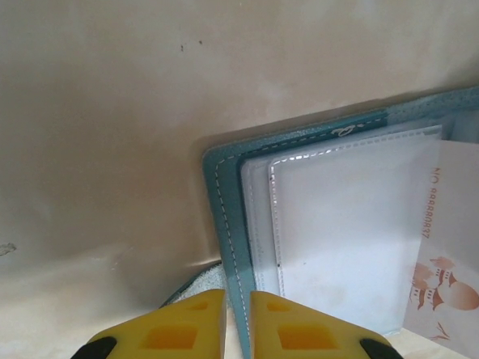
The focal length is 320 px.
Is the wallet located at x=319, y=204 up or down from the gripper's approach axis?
up
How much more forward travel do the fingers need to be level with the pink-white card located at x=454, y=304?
1.6 centimeters
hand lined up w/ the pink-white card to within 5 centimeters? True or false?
false
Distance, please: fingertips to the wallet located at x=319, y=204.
3.9 centimeters
